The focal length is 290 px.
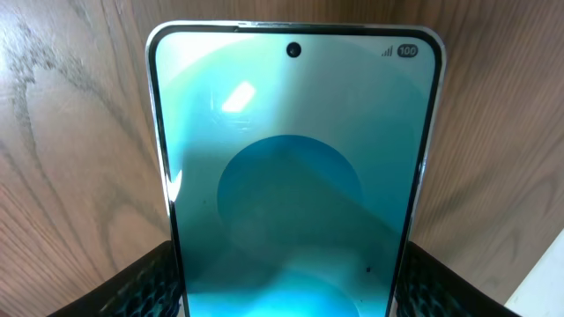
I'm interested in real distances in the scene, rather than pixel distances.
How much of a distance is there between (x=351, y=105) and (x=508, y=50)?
239 millimetres

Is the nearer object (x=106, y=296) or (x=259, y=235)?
(x=106, y=296)

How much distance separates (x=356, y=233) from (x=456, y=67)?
0.21 meters

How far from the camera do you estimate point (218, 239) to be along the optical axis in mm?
87

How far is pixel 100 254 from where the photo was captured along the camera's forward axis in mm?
254

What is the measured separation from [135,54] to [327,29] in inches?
5.73

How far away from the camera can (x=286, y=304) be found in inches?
3.77

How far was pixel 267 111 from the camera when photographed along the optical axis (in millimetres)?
73

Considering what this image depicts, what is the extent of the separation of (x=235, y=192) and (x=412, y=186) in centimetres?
4.9

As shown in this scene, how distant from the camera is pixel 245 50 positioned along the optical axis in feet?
0.22

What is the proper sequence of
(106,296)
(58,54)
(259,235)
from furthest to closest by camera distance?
(58,54) → (259,235) → (106,296)

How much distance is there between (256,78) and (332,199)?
0.128ft

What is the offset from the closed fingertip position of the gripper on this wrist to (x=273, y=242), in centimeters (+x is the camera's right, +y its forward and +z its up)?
(-0.2, -0.8, 0.8)

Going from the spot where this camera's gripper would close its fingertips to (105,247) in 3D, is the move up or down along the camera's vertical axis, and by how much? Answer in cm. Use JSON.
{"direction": "down", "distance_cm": 4.5}

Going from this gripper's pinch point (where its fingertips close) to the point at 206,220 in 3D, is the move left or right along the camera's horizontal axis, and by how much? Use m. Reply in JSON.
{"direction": "left", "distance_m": 0.022}

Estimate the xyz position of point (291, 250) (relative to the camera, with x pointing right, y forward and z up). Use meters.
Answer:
(0.002, 0.088, -0.028)

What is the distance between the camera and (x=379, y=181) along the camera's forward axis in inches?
3.09

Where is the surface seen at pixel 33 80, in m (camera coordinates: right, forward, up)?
(-0.145, 0.164, 0.046)

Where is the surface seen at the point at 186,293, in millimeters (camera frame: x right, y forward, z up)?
(-32, 94, -45)

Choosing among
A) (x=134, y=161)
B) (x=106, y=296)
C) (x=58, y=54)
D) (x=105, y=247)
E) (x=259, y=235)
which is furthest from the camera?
(x=105, y=247)

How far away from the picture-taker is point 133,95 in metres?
0.18

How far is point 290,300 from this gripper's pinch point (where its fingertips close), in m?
0.01

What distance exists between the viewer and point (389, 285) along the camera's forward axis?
0.09 meters

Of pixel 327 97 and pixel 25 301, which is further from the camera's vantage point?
pixel 25 301

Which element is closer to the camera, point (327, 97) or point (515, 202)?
point (327, 97)

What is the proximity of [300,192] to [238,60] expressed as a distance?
0.04 metres

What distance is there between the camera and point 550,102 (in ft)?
0.90
